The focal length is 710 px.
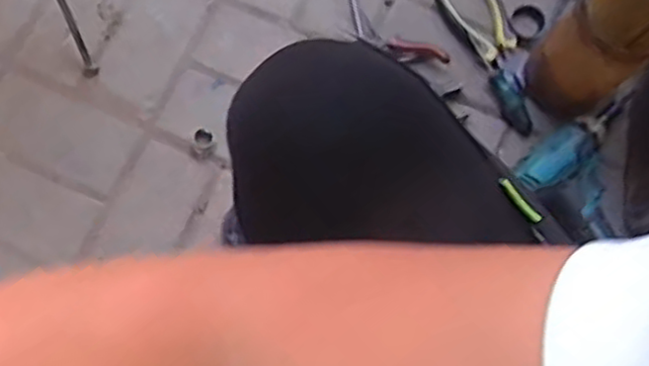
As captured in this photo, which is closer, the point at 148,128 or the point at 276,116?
the point at 276,116

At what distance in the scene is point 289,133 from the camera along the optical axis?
1.306 ft

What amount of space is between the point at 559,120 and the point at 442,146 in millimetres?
551

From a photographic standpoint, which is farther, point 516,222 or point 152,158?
point 152,158

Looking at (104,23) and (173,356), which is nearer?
(173,356)

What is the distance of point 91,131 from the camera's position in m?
0.83

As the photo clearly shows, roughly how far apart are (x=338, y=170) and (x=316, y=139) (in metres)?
0.02

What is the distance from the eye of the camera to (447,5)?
2.968ft

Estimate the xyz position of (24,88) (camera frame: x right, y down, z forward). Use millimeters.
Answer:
(-363, -114, 835)

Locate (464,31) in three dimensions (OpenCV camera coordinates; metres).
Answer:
(0.169, -0.185, 0.900)

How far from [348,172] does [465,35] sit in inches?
21.79

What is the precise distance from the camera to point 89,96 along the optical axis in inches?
34.17

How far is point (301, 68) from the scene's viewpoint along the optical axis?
1.291 feet

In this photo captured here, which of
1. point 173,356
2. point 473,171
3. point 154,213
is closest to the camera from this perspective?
point 173,356

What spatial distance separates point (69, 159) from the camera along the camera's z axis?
32.40 inches

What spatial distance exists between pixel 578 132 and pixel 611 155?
6.0cm

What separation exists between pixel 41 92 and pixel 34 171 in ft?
0.32

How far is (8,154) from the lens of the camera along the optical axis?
32.05 inches

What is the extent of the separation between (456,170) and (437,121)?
0.095ft

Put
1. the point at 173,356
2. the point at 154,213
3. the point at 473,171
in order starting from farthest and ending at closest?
the point at 154,213 → the point at 473,171 → the point at 173,356

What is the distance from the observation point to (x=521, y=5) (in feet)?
3.03

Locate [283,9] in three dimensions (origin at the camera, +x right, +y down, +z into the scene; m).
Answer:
(-0.052, -0.216, 0.897)

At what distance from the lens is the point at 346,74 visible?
39.0 cm
